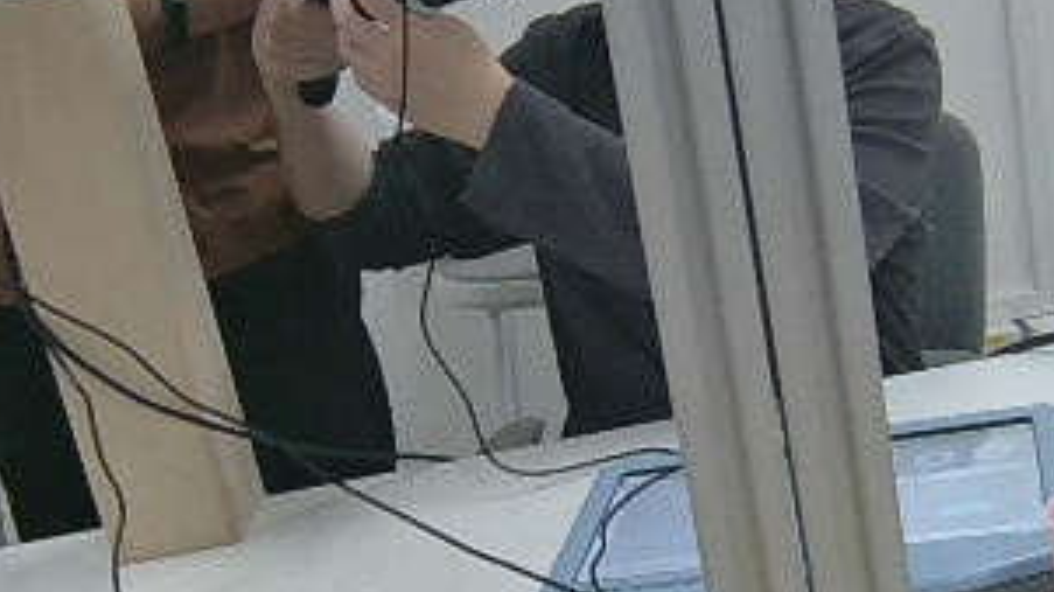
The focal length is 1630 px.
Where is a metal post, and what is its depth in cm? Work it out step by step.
Location: (716, 117)
Opposite edges: (633, 145), (853, 107)
Size in the image = √((853 − 633)² + (145 − 107)²) = 223 px
Real size ≈ 6.2 cm
Distance = focal length × real size ÷ size in the image = 1630 × 6.2 ÷ 223 = 45.3 cm
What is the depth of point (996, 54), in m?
2.343
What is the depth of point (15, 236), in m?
1.085
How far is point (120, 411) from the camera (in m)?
1.124
